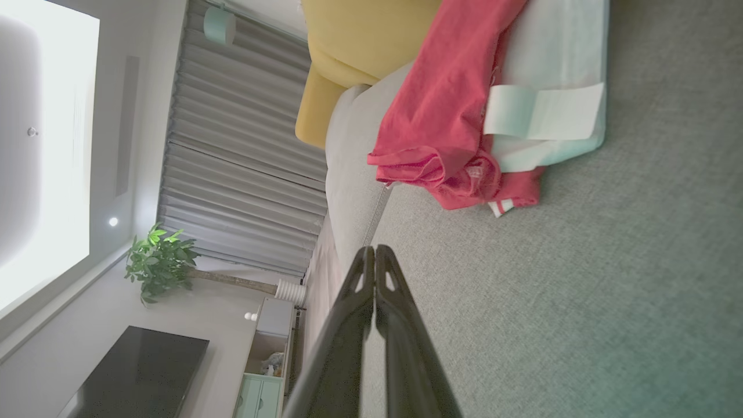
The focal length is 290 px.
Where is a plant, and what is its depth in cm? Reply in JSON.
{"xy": [156, 261], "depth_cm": 287.3}
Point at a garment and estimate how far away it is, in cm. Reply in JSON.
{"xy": [464, 115], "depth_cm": 16.6}
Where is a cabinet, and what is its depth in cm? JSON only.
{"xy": [266, 348], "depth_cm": 276.4}
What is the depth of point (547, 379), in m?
0.126
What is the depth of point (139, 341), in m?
2.408
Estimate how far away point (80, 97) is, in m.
2.290
